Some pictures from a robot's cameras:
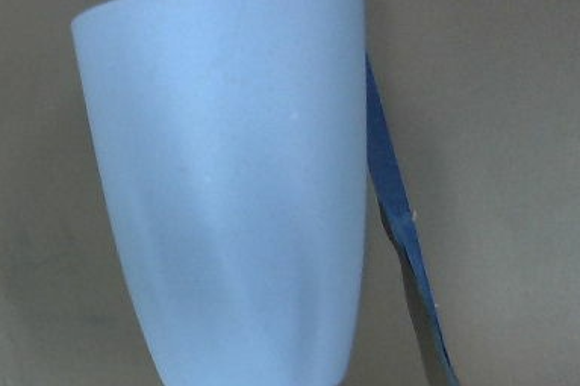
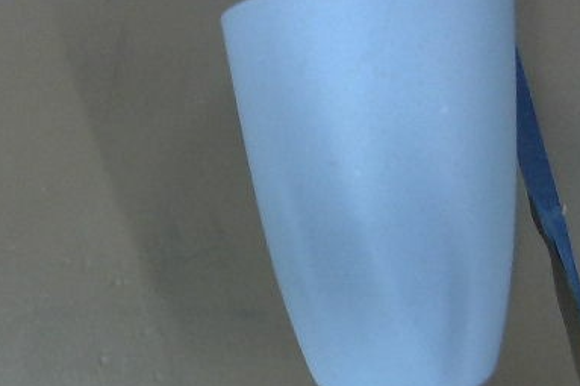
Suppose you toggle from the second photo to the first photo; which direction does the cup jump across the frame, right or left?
Left

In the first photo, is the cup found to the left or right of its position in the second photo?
Left

